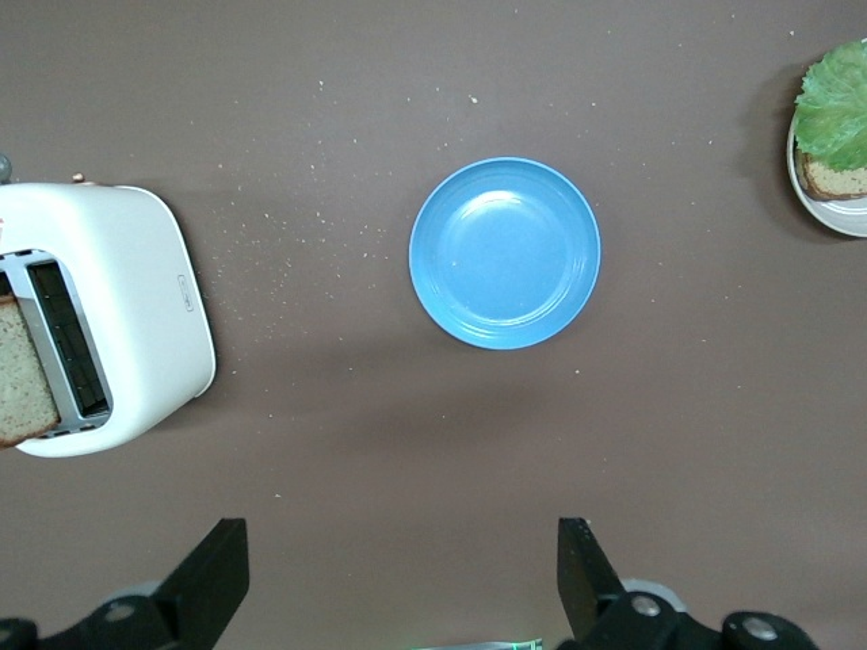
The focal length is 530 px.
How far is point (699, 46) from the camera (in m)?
0.524
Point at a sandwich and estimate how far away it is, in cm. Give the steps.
Location: (832, 100)
Edges: (830, 52), (830, 199)
Size in pixels = 199 − 52 = 147 px
Real size ≈ 14.1 cm
Depth = focal length × real size ÷ size in pixels = 530 × 14.1 ÷ 147 = 50.8 cm
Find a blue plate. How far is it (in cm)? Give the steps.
Location: (504, 243)
Edges: (409, 253), (600, 253)
Size in pixels = 600 − 409 = 191 px
Real size ≈ 19.8 cm
Depth = focal length × real size ÷ size in pixels = 530 × 19.8 ÷ 191 = 54.9 cm
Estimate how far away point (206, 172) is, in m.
0.541
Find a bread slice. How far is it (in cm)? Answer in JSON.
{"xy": [29, 409], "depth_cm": 40.2}
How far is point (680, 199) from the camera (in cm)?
55.6
